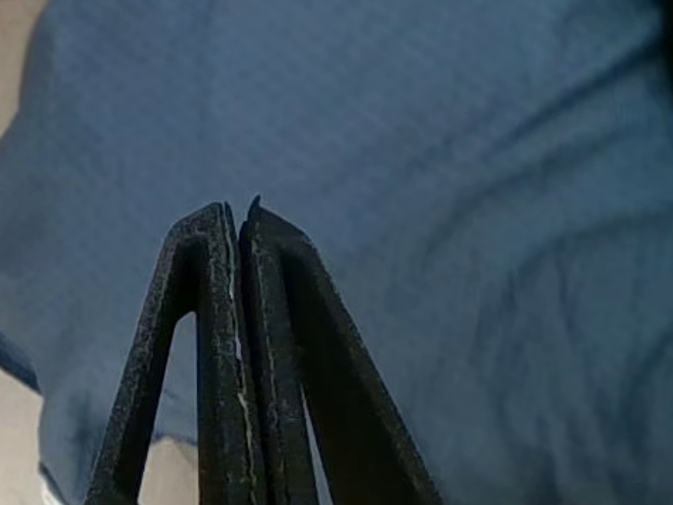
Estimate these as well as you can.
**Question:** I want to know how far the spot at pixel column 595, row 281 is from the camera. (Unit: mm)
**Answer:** About 350mm.

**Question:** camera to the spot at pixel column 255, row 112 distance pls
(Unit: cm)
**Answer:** The depth is 35.2cm.

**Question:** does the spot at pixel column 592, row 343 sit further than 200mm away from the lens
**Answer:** Yes.

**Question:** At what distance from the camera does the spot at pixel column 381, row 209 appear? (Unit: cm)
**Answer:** It's about 34.8cm away.

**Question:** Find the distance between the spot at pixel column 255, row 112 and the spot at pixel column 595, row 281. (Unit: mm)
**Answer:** Looks like 136mm.

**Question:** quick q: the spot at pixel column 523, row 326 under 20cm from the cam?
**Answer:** No.

